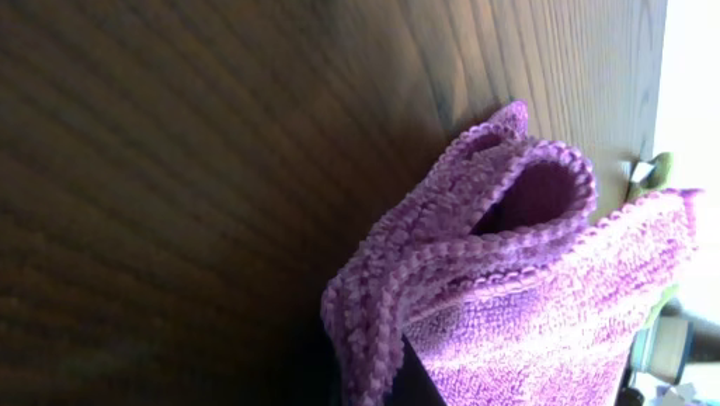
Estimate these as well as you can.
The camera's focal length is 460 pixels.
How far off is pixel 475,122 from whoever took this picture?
5.3 inches
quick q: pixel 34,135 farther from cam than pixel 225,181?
no
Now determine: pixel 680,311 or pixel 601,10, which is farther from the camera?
pixel 680,311
